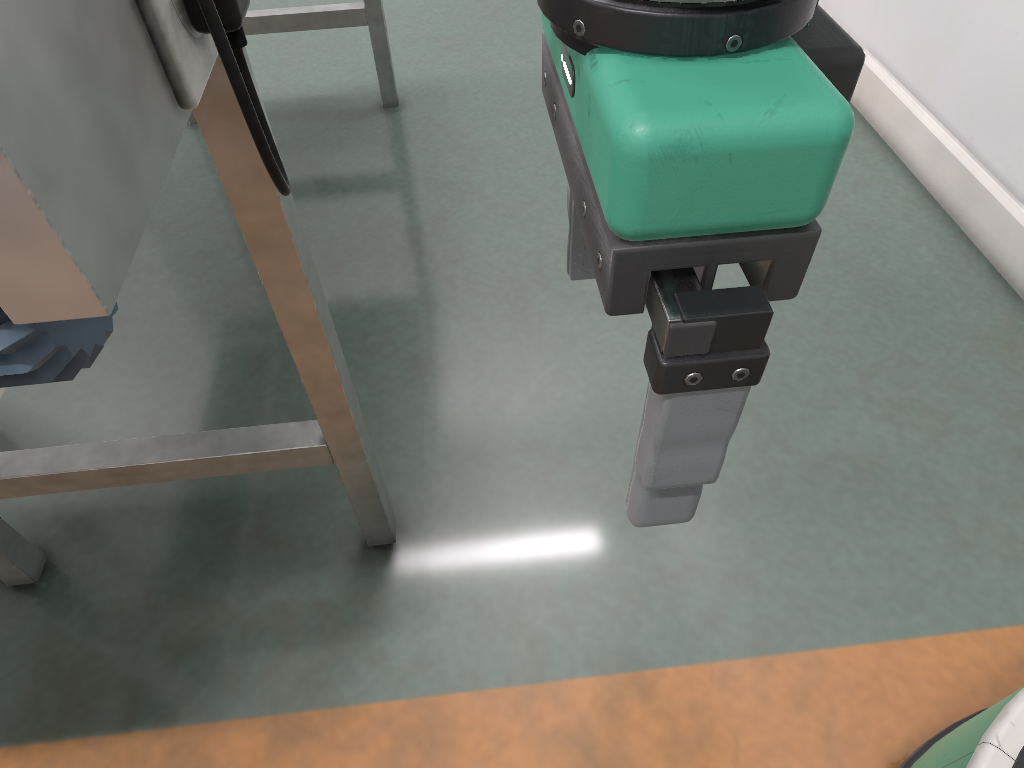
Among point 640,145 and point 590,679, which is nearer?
point 640,145

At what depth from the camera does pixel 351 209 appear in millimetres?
1319

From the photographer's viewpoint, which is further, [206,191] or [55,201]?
[206,191]

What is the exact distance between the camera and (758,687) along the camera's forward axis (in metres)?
0.73

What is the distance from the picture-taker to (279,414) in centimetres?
99.6

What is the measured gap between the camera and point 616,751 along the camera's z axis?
69.6cm

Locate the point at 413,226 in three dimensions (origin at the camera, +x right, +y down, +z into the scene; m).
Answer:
(-0.182, -0.291, 1.277)

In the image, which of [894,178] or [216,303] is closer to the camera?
[216,303]

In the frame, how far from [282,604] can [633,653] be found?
0.41m

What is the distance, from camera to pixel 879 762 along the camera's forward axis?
681 mm

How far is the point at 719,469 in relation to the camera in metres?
0.19

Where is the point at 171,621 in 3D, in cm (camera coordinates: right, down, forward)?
(-39.4, 27.5, 80.0)

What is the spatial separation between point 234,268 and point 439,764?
0.89 metres

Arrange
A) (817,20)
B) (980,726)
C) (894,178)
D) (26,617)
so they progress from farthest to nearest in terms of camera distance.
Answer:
1. (894,178)
2. (26,617)
3. (980,726)
4. (817,20)

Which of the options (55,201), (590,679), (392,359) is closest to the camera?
(55,201)

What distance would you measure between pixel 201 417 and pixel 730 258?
0.98m

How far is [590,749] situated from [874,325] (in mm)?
765

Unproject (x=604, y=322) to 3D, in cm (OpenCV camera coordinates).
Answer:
(14.7, -9.8, 109.6)

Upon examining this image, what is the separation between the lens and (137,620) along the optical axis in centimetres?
80.2

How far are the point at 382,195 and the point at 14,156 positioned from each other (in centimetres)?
119.3

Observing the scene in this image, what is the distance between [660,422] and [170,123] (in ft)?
0.86

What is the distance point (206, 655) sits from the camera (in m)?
0.77

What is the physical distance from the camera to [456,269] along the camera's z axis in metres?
1.19
